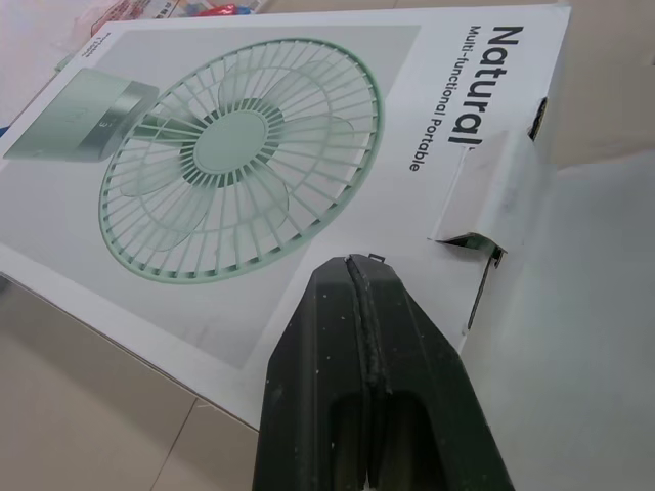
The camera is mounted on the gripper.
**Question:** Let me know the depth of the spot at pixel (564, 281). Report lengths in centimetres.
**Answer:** approximately 15.6 centimetres

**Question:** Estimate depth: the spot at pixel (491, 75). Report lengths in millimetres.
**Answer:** approximately 124 millimetres

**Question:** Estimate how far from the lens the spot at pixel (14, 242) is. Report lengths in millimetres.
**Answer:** approximately 157 millimetres

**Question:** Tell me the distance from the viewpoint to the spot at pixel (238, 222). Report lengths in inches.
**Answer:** approximately 4.9 inches

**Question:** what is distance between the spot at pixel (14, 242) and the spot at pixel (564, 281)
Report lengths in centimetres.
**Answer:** approximately 21.7 centimetres

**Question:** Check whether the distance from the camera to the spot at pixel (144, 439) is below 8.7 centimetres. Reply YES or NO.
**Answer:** NO

